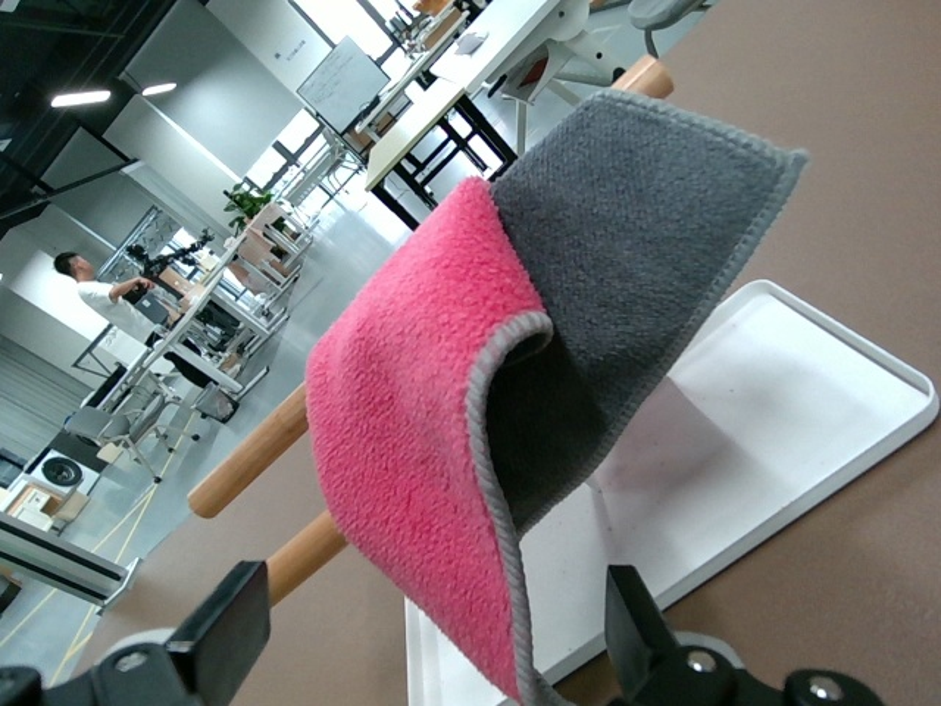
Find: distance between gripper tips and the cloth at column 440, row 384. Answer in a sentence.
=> The cloth at column 440, row 384 lies roughly 6.0cm from the fingertips.
